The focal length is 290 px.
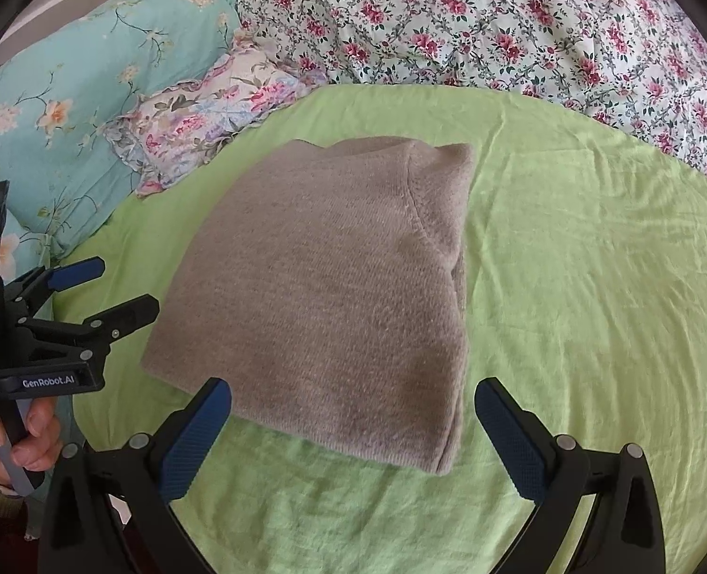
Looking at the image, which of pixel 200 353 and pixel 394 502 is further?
pixel 200 353

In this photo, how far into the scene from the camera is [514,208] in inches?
9.81

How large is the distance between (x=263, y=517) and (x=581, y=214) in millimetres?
387

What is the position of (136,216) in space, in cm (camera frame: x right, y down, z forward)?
(-39.3, -13.3, 41.0)

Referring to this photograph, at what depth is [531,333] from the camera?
0.578 feet

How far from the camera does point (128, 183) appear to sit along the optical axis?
448 mm

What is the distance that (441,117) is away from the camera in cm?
35.8

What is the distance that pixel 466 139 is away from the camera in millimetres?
321

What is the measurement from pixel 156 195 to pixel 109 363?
36.3cm

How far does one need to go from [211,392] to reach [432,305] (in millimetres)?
112

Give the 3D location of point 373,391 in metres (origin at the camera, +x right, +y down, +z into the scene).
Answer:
(0.010, 0.053, 0.139)

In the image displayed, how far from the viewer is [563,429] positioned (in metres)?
0.132

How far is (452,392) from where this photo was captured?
124mm

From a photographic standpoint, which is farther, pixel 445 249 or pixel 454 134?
pixel 454 134

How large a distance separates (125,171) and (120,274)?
297 mm

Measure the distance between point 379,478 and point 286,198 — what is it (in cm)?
21.4

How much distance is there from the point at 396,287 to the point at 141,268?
347 mm

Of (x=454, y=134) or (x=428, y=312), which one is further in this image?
(x=454, y=134)

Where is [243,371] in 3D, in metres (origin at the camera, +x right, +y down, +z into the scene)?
(-0.066, 0.050, 0.160)

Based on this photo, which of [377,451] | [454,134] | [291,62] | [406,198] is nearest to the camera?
[377,451]

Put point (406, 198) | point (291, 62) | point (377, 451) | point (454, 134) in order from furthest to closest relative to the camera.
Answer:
point (291, 62), point (454, 134), point (406, 198), point (377, 451)

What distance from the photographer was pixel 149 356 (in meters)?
0.184

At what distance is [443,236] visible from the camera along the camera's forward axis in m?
0.190
